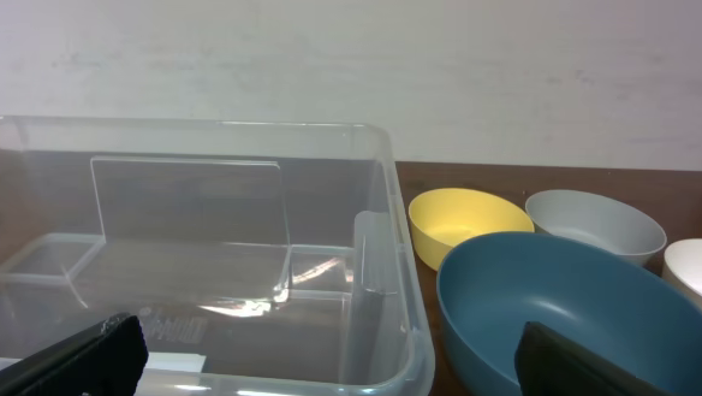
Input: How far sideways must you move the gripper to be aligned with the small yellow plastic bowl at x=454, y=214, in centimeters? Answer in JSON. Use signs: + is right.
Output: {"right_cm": 14.9}
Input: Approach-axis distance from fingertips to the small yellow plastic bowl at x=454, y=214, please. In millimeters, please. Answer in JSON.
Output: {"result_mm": 338}
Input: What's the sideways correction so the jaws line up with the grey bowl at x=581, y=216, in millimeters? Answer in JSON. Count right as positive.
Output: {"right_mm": 288}
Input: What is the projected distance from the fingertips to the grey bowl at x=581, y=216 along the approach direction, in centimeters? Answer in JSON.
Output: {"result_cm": 32.5}
